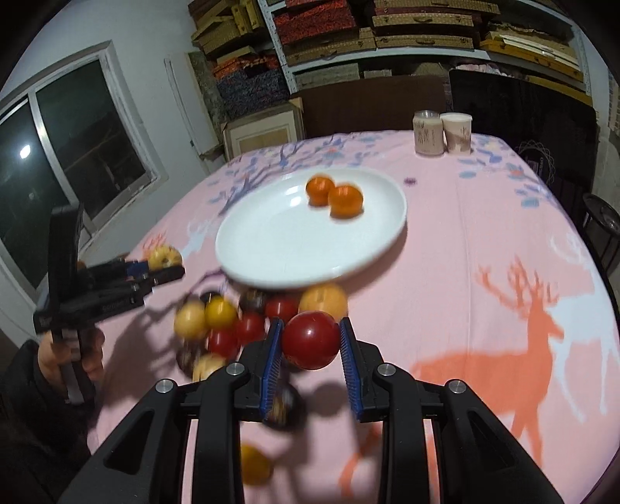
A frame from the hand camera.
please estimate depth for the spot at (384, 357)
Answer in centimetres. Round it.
Somewhere near 18 centimetres.
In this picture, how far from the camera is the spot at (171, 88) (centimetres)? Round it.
The camera is 105 centimetres from the spot at (171, 88).
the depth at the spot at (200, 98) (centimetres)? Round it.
Maybe 126 centimetres.
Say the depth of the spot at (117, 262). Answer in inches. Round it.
8 inches, roughly.
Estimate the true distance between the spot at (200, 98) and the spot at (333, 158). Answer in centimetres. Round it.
Estimated: 148 centimetres.
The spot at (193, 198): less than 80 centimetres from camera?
yep
